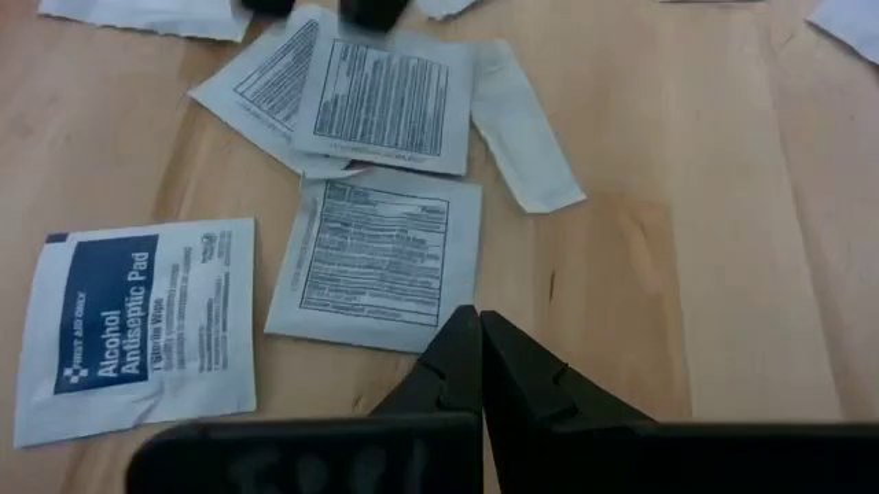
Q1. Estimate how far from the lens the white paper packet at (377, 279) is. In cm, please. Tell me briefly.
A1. Estimated at 11.4cm.

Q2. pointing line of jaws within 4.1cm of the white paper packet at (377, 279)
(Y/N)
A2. Y.

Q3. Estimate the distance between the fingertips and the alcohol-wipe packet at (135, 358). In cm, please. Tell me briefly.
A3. About 8.1cm straight-line.

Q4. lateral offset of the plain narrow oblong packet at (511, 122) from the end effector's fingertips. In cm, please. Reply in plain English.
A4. For the plain narrow oblong packet at (511, 122): 1.1cm to the right.

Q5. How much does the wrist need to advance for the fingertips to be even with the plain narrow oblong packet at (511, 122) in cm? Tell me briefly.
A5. Approx. 4.7cm.

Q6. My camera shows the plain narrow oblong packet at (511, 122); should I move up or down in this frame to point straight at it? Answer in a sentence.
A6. Go up to aim at the plain narrow oblong packet at (511, 122).

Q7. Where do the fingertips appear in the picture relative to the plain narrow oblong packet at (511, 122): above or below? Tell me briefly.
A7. The fingertips appear below the plain narrow oblong packet at (511, 122) in the picture.

